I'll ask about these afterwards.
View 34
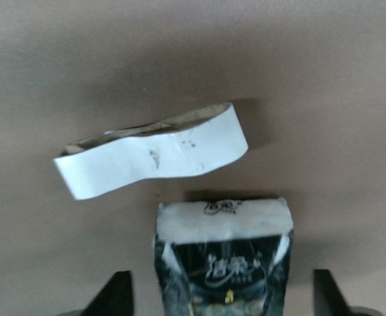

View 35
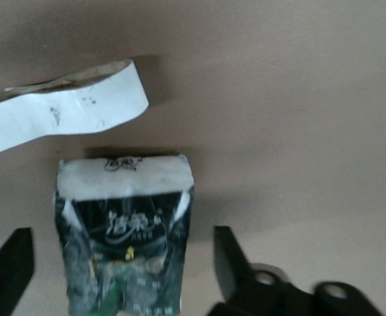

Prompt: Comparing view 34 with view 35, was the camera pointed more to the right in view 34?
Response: no

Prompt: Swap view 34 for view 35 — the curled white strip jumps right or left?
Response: left

